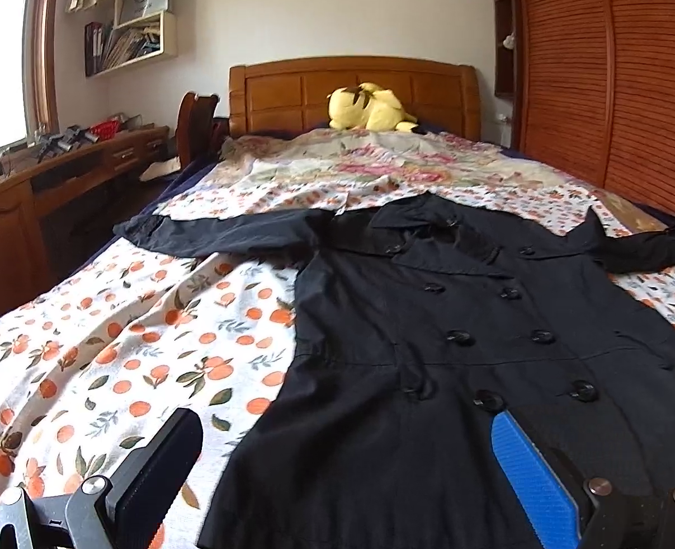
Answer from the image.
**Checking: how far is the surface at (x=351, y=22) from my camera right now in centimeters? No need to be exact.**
153 cm.

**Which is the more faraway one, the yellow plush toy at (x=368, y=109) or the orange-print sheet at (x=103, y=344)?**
The yellow plush toy.

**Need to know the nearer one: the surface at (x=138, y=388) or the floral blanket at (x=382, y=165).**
The surface at (x=138, y=388).

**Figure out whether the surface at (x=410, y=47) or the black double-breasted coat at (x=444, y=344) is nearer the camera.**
The black double-breasted coat at (x=444, y=344).

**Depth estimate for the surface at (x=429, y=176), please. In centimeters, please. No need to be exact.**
92 cm.

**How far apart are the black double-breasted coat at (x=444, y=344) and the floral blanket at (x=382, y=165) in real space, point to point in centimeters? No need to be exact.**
90 cm.

